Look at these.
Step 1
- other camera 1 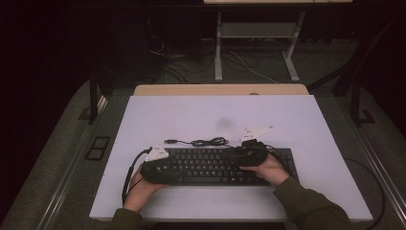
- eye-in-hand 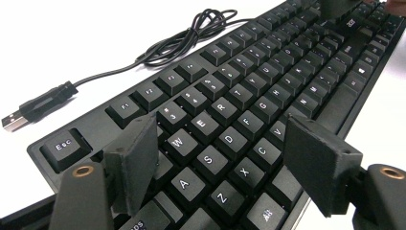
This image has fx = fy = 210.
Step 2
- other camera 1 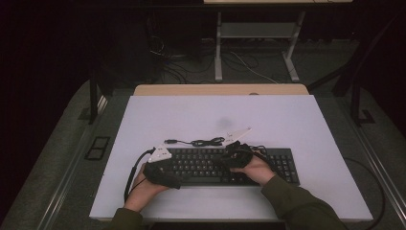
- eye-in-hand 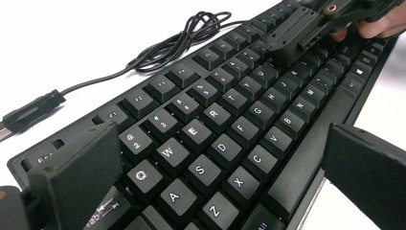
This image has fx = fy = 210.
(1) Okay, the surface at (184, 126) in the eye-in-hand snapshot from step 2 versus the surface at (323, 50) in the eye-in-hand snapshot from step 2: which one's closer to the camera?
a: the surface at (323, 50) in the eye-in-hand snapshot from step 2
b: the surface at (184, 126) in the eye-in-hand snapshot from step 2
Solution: b
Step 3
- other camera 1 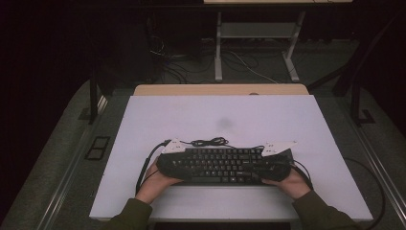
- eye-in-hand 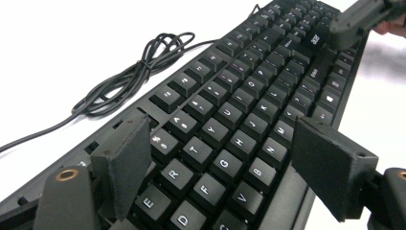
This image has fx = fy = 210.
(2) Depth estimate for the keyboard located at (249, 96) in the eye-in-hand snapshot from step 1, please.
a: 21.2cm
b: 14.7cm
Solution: b
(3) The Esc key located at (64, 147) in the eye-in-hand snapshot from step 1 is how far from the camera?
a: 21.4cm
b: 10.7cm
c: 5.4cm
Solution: b
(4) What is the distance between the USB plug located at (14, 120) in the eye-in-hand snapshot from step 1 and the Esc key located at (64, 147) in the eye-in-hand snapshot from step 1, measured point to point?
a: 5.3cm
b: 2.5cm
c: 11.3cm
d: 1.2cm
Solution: a
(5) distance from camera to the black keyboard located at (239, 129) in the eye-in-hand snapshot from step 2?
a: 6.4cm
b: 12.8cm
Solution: b
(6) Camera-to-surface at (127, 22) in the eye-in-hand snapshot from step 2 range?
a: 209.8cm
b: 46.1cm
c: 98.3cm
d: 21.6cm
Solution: d
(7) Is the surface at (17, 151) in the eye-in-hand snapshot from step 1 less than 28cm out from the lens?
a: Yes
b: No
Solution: a
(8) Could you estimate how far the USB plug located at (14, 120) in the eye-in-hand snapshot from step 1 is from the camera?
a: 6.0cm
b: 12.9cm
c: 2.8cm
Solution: b
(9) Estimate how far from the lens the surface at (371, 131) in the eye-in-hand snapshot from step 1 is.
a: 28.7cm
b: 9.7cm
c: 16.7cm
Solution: c
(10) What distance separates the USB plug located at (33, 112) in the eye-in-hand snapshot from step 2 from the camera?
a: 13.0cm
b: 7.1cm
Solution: a
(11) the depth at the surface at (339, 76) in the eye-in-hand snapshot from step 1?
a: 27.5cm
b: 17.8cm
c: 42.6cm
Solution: b
